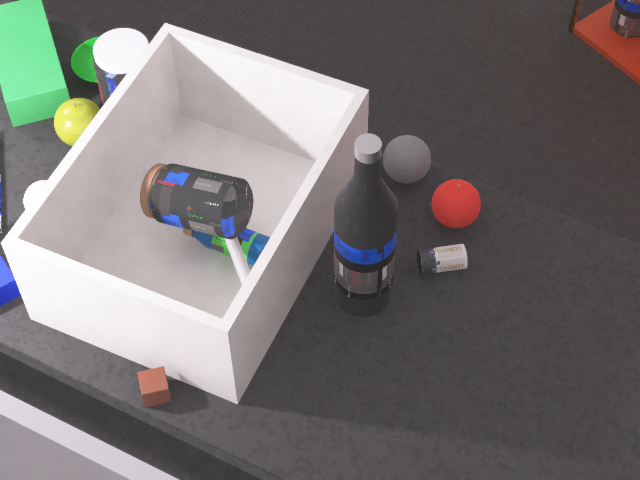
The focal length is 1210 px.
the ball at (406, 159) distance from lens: 5.4 feet
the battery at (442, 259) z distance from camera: 5.2 feet
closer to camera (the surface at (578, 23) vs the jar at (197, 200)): the jar at (197, 200)
